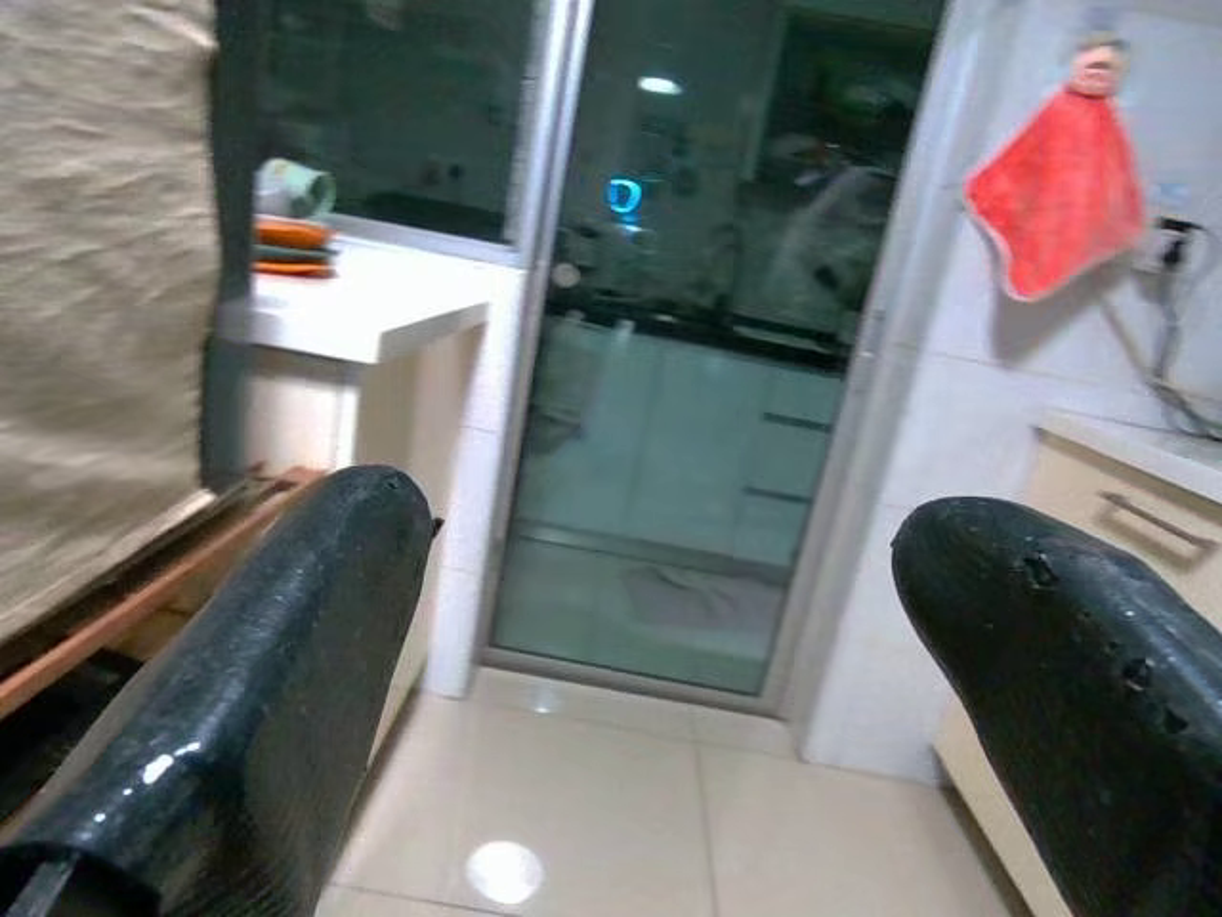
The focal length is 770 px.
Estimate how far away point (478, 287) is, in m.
1.186
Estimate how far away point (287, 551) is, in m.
0.073
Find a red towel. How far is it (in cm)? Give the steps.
Pixel: (1060, 182)
Endpoints: (1026, 122), (1091, 268)
Span in the image = √((1091 − 1026)² + (268 − 122)²) = 160 px
Actual span ≈ 20.4 cm
Depth = focal length × actual span ÷ span in the image = 770 × 20.4 ÷ 160 = 98.2 cm
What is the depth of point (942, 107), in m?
1.067
